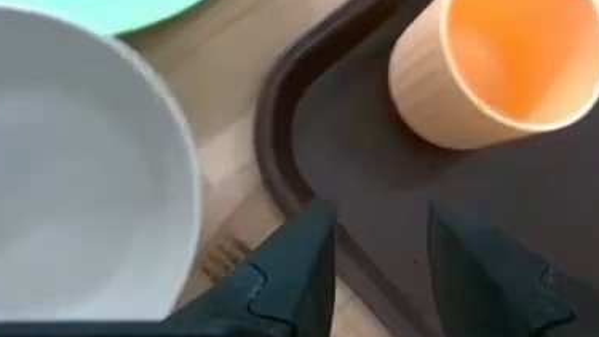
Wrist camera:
- If you measured from the camera, would the spot at pixel 440,154 or the spot at pixel 590,29 be closer?
- Pretty sure it's the spot at pixel 590,29.
- distance from camera to the spot at pixel 523,77?
- Somewhere near 11.2 inches.
- Give me the depth of the spot at pixel 275,79.
- Approximately 10.9 inches.
- Could you work out the distance between the white bowl at pixel 2,176 and the spot at pixel 440,154?
- Roughly 9.3 inches.
